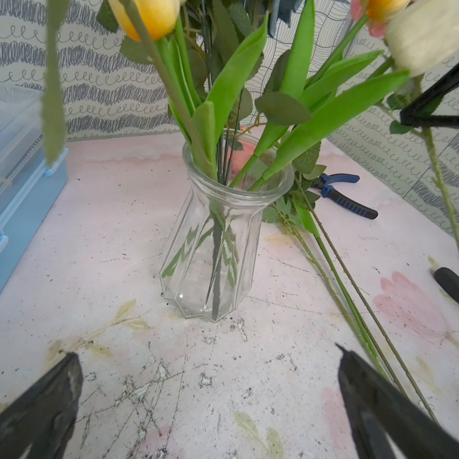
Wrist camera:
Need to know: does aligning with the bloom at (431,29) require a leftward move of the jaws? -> no
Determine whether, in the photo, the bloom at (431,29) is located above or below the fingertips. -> Above.
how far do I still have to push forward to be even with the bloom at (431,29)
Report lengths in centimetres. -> Approx. 10.0 cm.
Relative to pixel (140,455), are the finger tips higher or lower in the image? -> Higher.
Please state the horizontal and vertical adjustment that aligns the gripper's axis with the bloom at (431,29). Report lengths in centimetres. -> Right: 11.5 cm, up: 10.9 cm.
